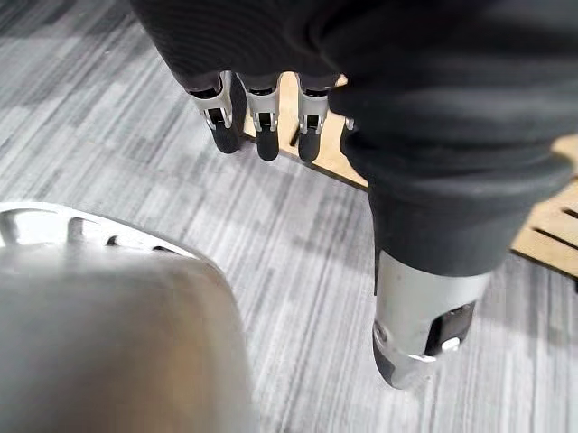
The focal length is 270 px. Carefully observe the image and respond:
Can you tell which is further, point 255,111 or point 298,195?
point 298,195

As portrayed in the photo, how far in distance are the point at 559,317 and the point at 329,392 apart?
64.8cm

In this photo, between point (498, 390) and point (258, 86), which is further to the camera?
point (498, 390)

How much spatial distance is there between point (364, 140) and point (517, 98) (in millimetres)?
29

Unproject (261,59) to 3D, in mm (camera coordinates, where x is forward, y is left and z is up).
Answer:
(80, 10, 48)

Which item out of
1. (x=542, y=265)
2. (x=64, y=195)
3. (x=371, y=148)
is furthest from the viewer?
(x=542, y=265)

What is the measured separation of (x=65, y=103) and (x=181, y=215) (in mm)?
360

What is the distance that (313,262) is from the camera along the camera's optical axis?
0.60 metres

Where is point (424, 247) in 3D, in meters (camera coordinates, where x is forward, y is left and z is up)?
(0.068, -0.032, -0.006)

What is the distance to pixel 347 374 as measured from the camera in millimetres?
546

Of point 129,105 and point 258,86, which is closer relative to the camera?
point 258,86

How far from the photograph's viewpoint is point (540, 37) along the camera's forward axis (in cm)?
4.1

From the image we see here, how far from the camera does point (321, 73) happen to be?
0.09 metres

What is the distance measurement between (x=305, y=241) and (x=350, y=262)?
0.12 m

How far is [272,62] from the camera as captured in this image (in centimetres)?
8.0

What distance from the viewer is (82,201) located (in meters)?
0.54

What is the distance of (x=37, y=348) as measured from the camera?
138 millimetres

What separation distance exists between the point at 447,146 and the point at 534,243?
2.684 feet

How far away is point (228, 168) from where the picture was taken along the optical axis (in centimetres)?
61.5

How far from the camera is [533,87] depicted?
0.151ft

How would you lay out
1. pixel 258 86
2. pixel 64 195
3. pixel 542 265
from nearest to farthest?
1. pixel 258 86
2. pixel 64 195
3. pixel 542 265

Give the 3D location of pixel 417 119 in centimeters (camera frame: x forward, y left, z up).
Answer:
(5.3, -2.3, 2.0)

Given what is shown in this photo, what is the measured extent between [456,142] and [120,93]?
76.3cm
